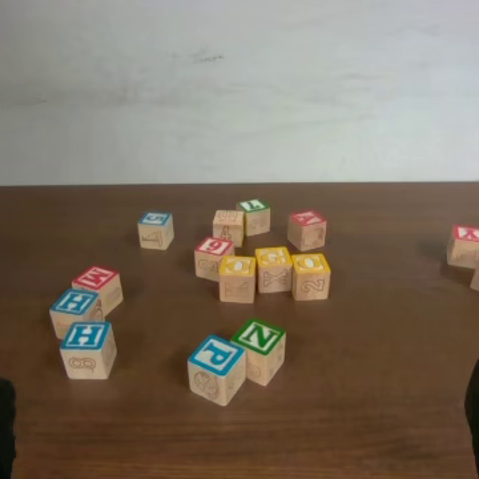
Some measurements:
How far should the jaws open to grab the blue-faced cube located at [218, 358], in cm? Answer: 4.2 cm.
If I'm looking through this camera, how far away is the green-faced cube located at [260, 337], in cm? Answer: 30.9 cm.
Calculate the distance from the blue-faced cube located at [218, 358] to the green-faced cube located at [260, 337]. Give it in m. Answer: 0.035 m.
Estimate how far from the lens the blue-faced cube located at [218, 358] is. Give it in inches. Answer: 11.5 in.
